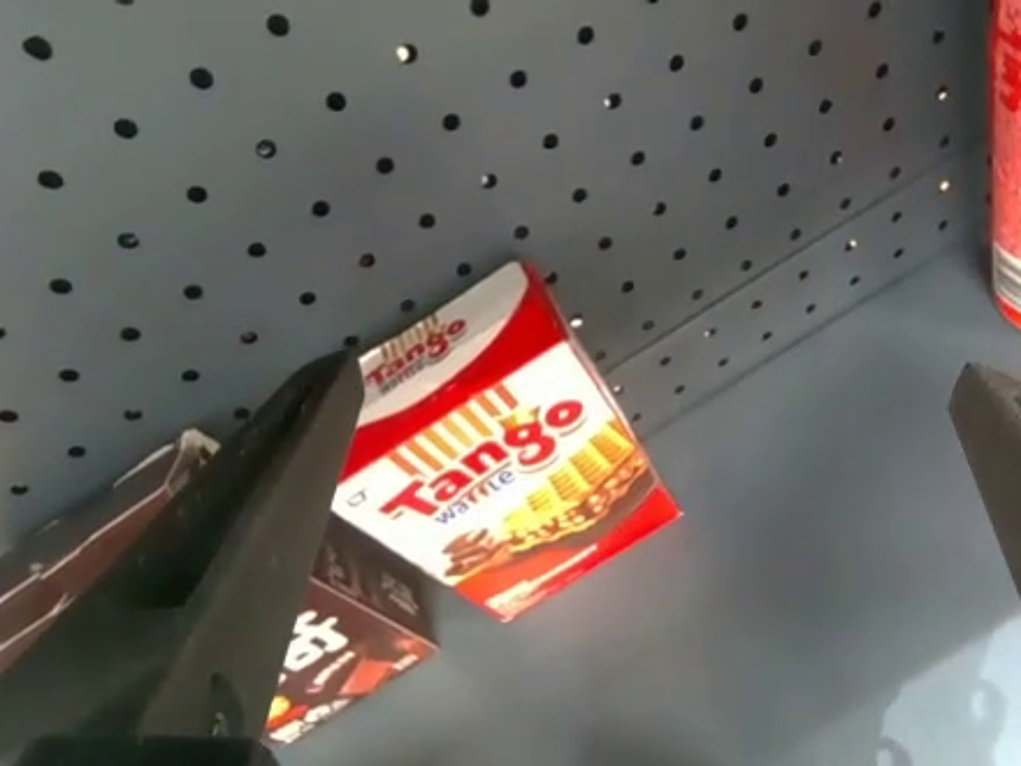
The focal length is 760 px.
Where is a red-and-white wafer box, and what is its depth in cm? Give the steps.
Position in the image: (500, 483)
Edge pixels: (367, 530), (603, 383)
Size in the image = sqrt((603 - 367)^2 + (530 - 383)^2) = 278 px
Real size: about 9.8 cm
Distance from the camera = focal length * real size / size in the image = 760 * 9.8 / 278 = 26.8 cm
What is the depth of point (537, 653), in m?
0.34
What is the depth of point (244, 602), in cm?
8.5
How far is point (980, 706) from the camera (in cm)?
27.1
